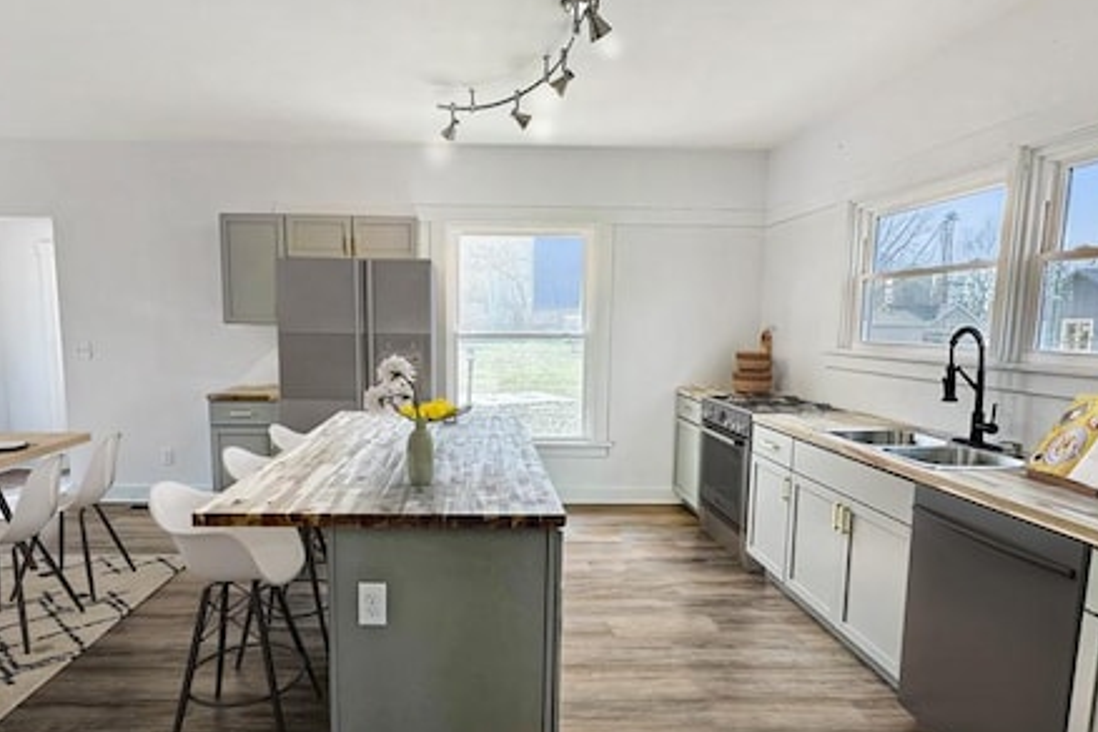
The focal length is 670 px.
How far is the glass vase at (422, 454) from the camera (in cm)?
210.5
